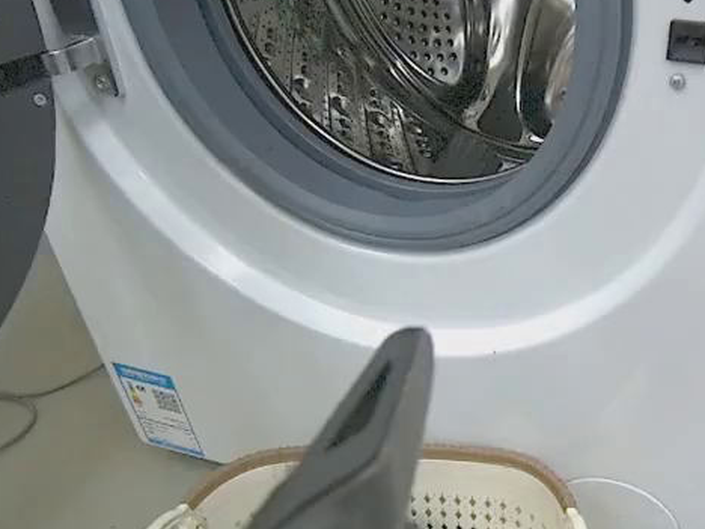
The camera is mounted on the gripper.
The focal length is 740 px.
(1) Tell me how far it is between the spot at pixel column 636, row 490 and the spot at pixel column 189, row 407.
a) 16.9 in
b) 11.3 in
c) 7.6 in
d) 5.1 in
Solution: a
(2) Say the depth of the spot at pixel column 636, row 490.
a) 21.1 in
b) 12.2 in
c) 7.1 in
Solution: a
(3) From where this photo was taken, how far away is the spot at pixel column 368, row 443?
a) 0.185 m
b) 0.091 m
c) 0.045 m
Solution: b
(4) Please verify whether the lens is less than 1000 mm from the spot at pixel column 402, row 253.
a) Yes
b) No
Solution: a
